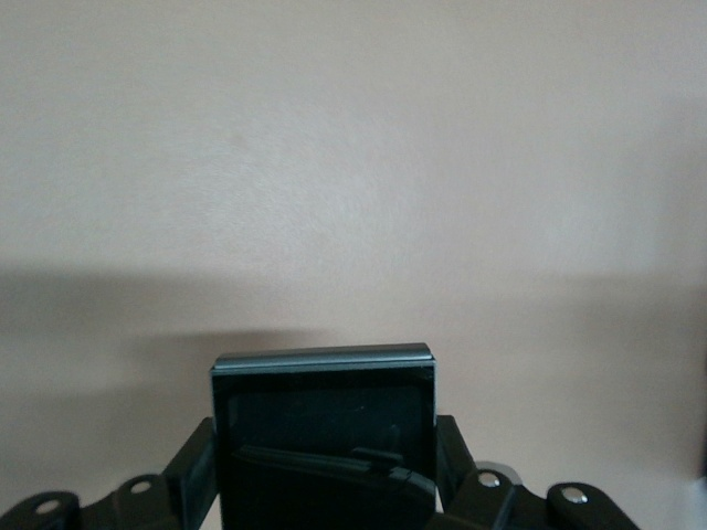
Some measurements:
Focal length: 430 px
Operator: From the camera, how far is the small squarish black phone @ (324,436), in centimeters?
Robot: 13.5 centimeters.
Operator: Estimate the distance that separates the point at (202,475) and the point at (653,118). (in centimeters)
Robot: 37.9 centimeters.
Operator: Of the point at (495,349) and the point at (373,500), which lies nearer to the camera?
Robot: The point at (373,500).
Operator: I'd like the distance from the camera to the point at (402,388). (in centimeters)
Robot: 13.5 centimeters.
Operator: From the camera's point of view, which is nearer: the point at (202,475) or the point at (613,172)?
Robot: The point at (202,475).
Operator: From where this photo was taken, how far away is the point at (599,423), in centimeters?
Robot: 32.9 centimeters.
